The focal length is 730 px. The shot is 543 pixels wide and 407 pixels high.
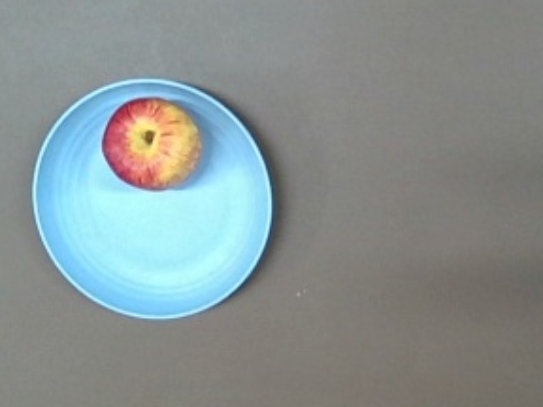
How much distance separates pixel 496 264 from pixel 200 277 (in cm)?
25.1

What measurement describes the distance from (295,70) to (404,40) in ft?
0.30

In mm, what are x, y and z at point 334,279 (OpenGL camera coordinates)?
(55, -66, -623)

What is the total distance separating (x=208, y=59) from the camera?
0.61 meters

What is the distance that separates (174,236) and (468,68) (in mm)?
281

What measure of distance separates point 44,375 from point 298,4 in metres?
0.40

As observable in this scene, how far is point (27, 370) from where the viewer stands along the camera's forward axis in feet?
2.20

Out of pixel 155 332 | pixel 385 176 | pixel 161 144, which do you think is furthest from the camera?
pixel 155 332

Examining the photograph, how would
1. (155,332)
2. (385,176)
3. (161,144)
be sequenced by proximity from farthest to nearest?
(155,332)
(385,176)
(161,144)

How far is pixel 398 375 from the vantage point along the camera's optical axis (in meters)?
0.63

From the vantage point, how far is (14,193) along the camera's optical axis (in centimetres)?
64.6

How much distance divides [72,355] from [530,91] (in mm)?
456

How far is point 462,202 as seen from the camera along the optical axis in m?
0.60

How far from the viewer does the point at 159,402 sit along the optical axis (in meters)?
0.66

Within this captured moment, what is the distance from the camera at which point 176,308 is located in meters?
0.62

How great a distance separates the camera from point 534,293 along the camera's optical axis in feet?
1.98

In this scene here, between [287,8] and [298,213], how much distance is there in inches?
6.60

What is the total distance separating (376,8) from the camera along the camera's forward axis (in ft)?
1.92

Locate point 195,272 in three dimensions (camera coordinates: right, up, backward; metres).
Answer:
(-0.064, -0.059, -0.629)

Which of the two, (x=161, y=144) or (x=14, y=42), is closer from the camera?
(x=161, y=144)

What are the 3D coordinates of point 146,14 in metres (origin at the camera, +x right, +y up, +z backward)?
(-0.101, 0.153, -0.609)

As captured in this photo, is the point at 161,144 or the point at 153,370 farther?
the point at 153,370
